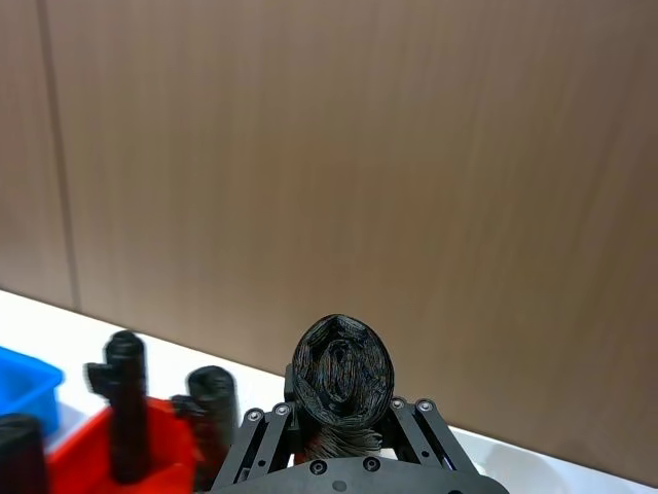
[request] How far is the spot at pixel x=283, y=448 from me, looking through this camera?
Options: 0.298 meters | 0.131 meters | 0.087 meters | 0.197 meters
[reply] 0.131 meters
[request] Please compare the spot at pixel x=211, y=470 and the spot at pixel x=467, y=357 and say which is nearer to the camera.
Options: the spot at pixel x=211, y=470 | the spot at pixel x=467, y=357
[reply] the spot at pixel x=211, y=470
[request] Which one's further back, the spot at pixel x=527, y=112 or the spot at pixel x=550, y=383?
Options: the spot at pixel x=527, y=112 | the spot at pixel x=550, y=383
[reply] the spot at pixel x=550, y=383
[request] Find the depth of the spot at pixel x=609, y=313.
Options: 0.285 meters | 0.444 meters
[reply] 0.444 meters
